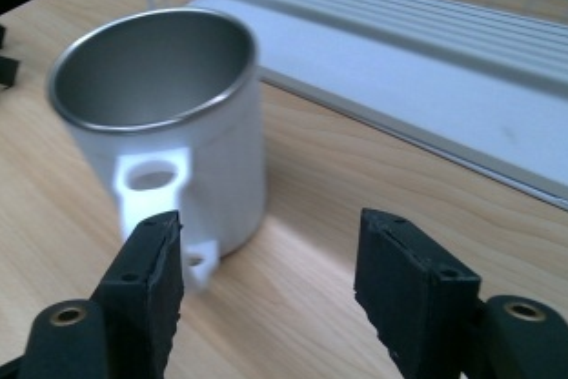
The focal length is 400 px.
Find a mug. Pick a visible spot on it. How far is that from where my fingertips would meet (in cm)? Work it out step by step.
Where the fingertips would meet: pixel (267, 234), depth ≈ 11.2 cm
Mug: pixel (155, 88), depth ≈ 18.9 cm
Ahead = object depth − fingertip depth = 18.9 − 11.2 = 7.7 cm
Right of the fingertips ≈ -4.7 cm
Down from the fingertips ≈ -6.5 cm
Distance = √(ahead² + right² + down²) = √(7.7² + (-4.7)² + (-6.5)²) = 11.1 cm
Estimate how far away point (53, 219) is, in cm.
25.0
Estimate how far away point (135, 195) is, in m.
0.135
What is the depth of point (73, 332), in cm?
6.1
